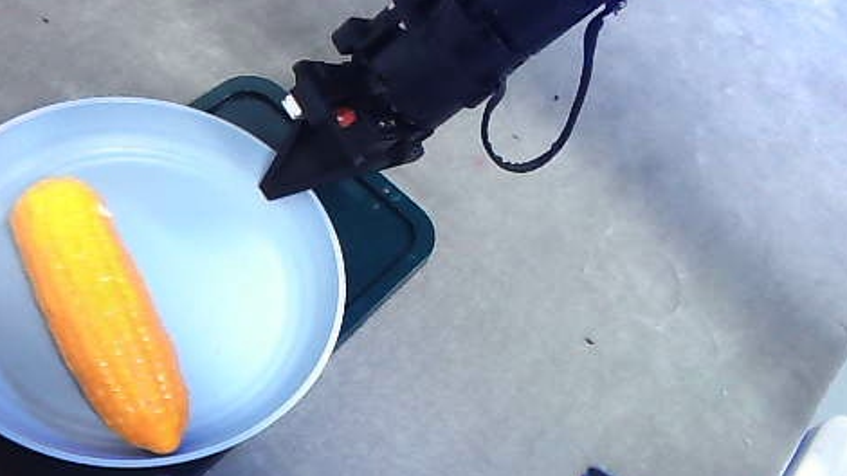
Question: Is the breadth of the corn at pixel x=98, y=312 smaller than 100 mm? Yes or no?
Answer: yes

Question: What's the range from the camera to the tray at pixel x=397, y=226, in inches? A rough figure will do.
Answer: 19

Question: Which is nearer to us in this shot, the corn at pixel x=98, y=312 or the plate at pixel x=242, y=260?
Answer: corn

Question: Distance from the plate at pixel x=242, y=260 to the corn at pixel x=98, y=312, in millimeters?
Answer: 96

